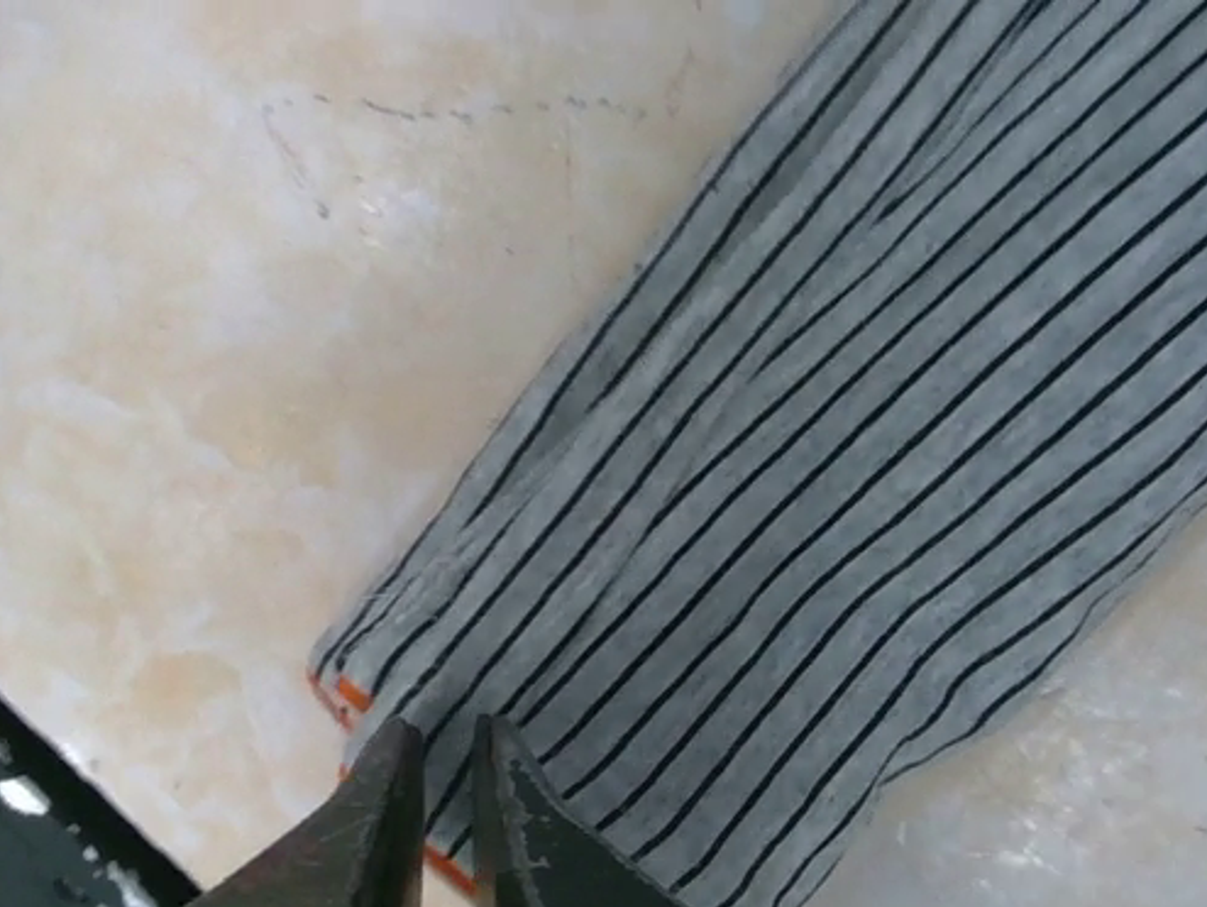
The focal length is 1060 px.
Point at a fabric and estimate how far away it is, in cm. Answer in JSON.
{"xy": [1068, 231], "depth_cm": 13.8}
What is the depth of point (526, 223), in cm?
17.6
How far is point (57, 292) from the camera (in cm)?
20.5
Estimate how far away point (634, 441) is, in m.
0.16
